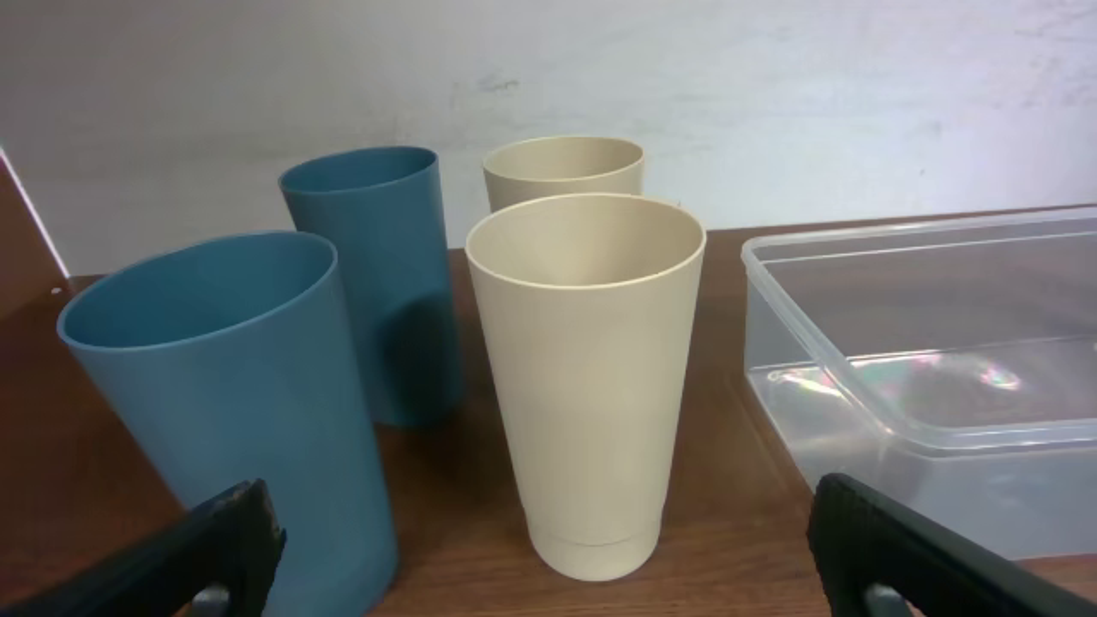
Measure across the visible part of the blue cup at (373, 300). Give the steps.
True size ~ 17.6 cm
Edges: (356, 151), (387, 422)
Apparent size = sqrt((387 - 356)**2 + (422 - 151)**2) = 273 px
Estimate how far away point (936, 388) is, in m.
0.372
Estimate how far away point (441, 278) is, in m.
0.338
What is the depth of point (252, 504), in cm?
8.8
